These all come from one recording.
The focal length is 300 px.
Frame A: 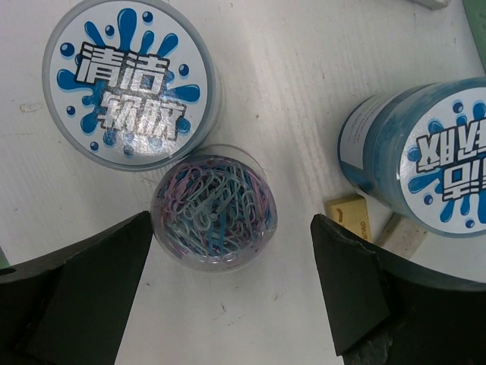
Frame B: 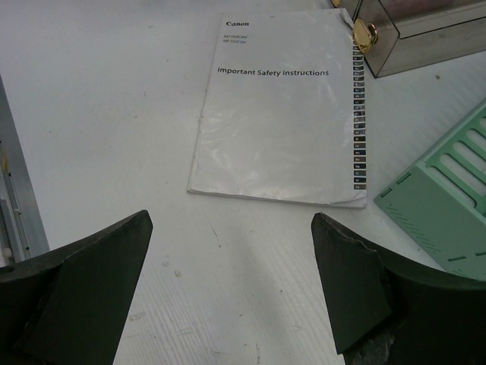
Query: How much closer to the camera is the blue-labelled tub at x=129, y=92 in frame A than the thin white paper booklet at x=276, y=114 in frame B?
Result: 0.228 m.
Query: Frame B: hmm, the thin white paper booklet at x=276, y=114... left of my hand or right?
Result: Right.
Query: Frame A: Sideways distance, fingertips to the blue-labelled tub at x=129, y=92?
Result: 0.036 m left.
